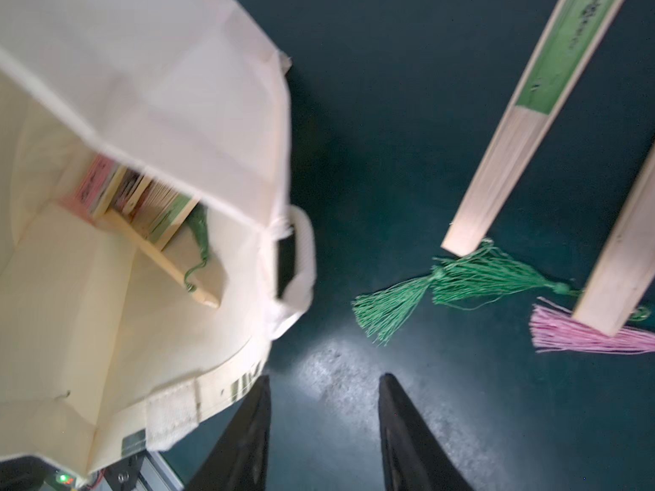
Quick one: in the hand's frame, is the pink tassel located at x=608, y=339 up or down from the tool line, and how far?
down: 1.7 inches
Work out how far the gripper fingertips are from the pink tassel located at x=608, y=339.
7.7 inches
